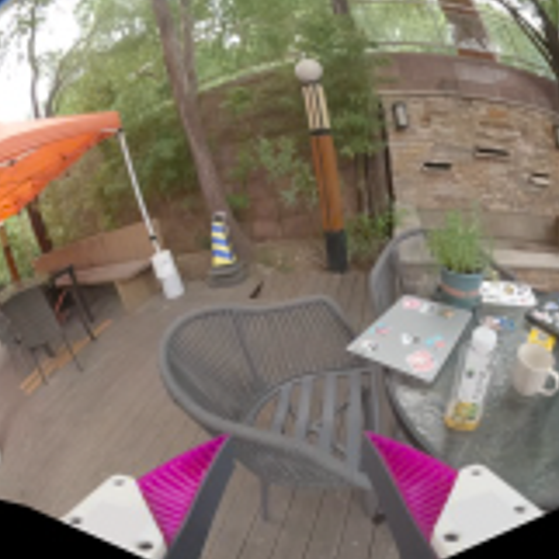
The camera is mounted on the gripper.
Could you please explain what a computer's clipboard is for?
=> It temporarily holds copied or cut content so that it can be pasted elsewhere.
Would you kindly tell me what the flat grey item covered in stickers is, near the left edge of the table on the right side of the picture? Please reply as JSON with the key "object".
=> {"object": "closed laptop"}
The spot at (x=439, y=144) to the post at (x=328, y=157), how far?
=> about 4.7ft
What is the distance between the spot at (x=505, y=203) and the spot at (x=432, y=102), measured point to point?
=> about 4.9ft
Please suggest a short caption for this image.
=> Patio seating on a wooden deck
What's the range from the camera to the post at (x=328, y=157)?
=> about 9.0ft
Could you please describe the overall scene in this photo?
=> This is an outdoor wooden deck with woven grey chairs, a round table and an orange canopy to one side. A wall and leafy trees stand behind it. The pink and white fingers of a gripper are visible at the bottom of the view.
